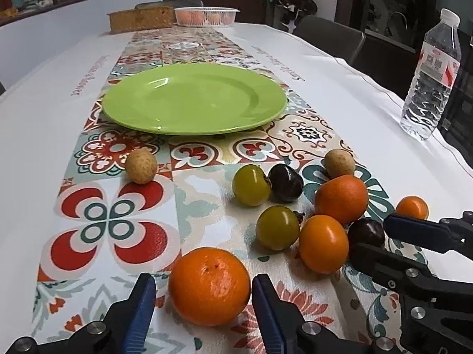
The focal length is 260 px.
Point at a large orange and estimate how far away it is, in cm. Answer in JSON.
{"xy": [209, 286], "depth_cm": 11.0}
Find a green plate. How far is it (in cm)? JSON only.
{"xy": [194, 98], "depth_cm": 29.3}
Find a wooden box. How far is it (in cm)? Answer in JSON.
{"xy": [142, 19], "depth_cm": 76.2}
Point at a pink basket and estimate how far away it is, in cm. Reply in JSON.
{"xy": [206, 17], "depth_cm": 76.0}
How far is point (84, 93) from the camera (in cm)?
34.1
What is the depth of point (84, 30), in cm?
139.0
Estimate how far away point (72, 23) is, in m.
1.315
